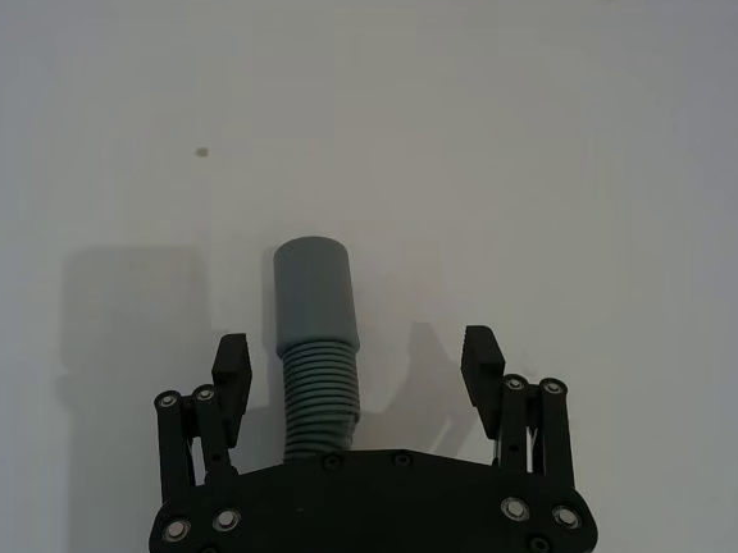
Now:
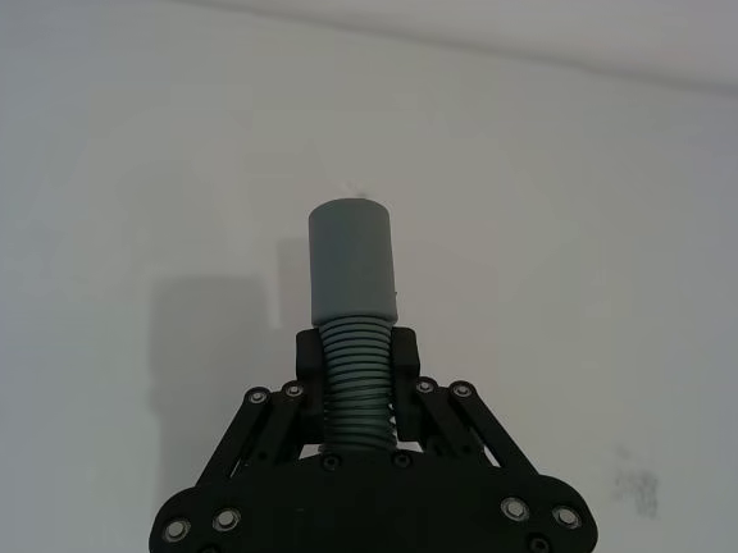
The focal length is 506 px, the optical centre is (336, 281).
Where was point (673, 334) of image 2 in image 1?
[551, 241]
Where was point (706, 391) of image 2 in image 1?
[591, 293]
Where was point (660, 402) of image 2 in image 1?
[550, 317]
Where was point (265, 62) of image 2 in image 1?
[39, 2]
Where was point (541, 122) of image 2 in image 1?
[382, 29]
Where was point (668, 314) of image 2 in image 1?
[543, 220]
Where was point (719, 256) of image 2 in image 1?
[582, 147]
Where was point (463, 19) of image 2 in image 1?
out of view
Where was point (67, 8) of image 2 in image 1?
out of view
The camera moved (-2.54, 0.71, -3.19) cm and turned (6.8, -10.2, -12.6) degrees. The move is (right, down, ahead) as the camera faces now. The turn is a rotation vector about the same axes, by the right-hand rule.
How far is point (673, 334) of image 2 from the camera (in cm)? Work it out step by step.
Same point in image 1: (551, 241)
Lens distortion: small
Without the rotation = (551, 241) rotated by (-6.8, 10.2, 12.6) degrees = (665, 363)
Parallax in y = 363 - 334 = 29 px
Pixels from centre = 363 - 281 = 82 px
Depth = (focal length * move down - pixels from centre * move ahead) / parallax = (506 * 0.71 - 82 * (-3.19)) / 29 = (359.26 - (-261.58)) / 29 = 620.84 / 29 = 21.4 cm
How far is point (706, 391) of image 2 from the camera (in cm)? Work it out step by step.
Same point in image 1: (591, 293)
Lens distortion: small
Without the rotation = (591, 293) rotated by (-6.8, 10.2, 12.6) degrees = (704, 432)
Parallax in y = 432 - 391 = 41 px
Pixels from centre = 432 - 281 = 151 px
Depth = (focal length * move down - pixels from centre * move ahead) / parallax = (506 * 0.71 - 151 * (-3.19)) / 41 = (359.26 - (-481.69)) / 41 = 840.95 / 41 = 20.5 cm
